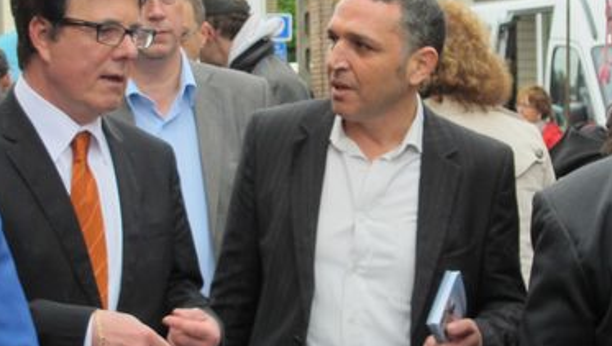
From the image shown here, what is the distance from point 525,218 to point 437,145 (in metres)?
1.38

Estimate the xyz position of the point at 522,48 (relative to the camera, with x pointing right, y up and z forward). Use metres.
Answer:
(3.18, 1.83, 22.71)

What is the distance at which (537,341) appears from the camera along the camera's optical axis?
3.53 meters

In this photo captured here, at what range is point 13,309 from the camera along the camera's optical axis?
11.5 ft

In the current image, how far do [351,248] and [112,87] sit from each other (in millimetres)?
834

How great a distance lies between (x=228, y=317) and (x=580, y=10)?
12.1 meters

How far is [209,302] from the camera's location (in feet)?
14.7

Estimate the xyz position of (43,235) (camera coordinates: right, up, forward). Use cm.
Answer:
(-66, -16, 397)

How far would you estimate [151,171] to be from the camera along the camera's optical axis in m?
4.33

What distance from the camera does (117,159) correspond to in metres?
4.26

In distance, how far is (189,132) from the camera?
5.69m

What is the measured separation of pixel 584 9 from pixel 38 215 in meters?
12.7

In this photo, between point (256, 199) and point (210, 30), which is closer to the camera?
point (256, 199)

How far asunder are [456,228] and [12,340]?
1.48 m

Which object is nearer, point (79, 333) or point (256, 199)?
point (79, 333)

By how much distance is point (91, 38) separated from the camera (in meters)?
4.15

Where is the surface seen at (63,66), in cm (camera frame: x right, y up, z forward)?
(-64, 28, 414)

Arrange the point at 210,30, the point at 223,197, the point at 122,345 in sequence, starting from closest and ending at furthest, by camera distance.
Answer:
1. the point at 122,345
2. the point at 223,197
3. the point at 210,30

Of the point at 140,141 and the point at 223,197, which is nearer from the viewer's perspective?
the point at 140,141

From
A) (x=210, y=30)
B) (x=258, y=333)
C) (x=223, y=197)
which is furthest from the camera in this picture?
(x=210, y=30)

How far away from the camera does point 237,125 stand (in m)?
5.77

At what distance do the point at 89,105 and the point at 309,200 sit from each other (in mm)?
732

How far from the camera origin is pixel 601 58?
1561 centimetres
